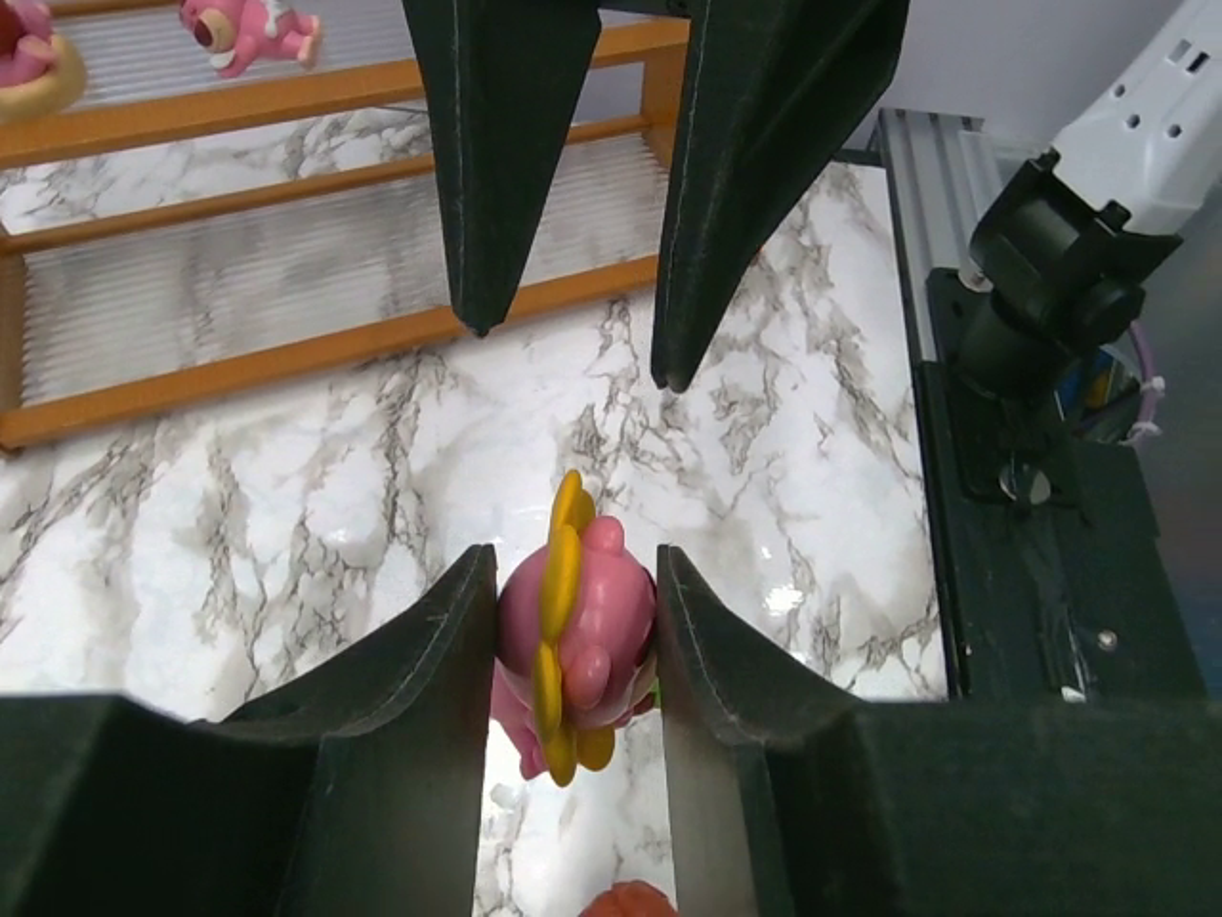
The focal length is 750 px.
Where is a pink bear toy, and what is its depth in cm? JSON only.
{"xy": [243, 33], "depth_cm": 36.9}
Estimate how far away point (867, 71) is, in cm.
14.0
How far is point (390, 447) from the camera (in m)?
0.446
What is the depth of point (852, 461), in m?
0.457
